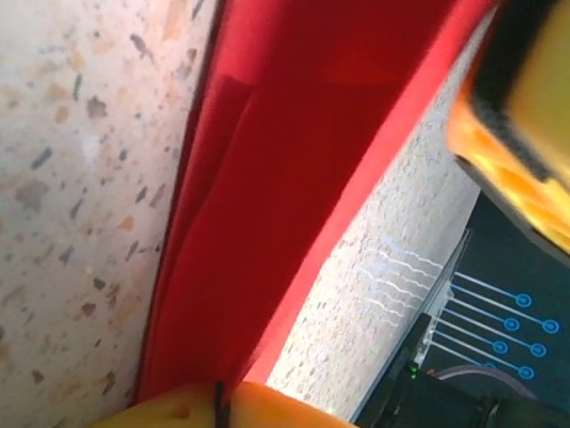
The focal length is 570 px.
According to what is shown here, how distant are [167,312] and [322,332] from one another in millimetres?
114

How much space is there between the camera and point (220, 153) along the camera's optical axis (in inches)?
2.70

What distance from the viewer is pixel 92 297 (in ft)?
0.204

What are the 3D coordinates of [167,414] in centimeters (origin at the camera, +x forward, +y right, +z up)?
(7.6, -1.6, -2.7)

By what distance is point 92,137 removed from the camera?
5.2cm

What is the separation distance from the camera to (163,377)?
0.081 meters

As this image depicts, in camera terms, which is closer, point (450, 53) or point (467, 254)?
point (450, 53)

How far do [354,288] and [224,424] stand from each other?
0.133 metres

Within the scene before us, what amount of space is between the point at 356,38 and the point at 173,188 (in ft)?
0.091

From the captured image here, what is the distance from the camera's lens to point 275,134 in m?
0.067

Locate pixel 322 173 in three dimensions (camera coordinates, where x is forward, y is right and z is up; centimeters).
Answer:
(6.7, 0.4, 0.5)

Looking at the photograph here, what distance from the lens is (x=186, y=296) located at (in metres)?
0.075

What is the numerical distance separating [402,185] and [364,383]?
0.608ft

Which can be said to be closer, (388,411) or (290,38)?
(290,38)

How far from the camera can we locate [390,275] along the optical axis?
271 millimetres

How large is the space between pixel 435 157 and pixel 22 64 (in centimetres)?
22.8

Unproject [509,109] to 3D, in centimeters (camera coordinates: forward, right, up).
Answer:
(6.4, 2.4, 1.1)

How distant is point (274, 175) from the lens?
6.9cm

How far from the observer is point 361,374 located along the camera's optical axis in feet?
1.058

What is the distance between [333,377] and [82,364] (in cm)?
18.6

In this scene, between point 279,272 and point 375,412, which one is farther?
point 375,412

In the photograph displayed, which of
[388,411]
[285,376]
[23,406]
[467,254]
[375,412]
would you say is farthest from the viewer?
[467,254]

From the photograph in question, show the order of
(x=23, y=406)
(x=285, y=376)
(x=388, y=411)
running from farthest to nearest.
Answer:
(x=388, y=411)
(x=285, y=376)
(x=23, y=406)
